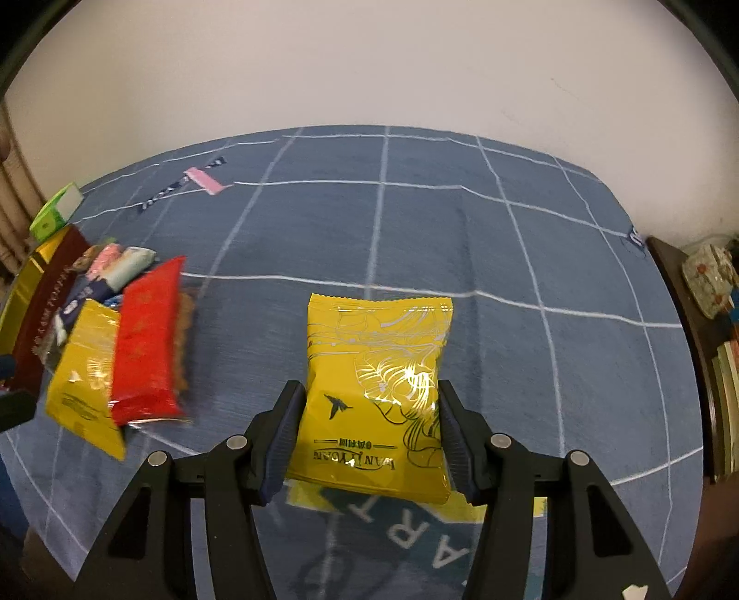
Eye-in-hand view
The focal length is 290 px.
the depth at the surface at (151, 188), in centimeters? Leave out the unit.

29.6

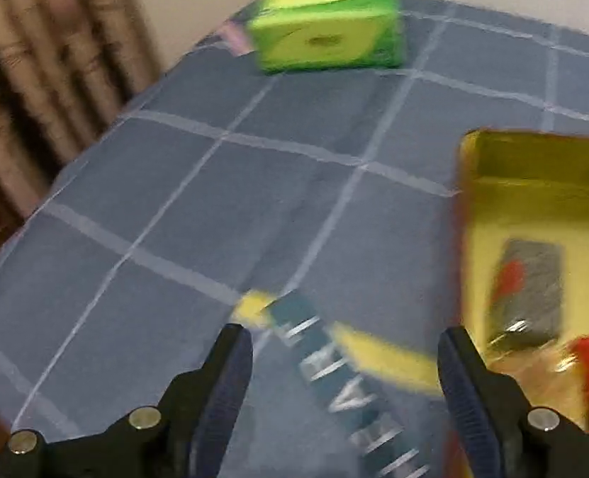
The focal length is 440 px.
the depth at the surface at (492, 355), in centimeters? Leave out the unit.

20.5

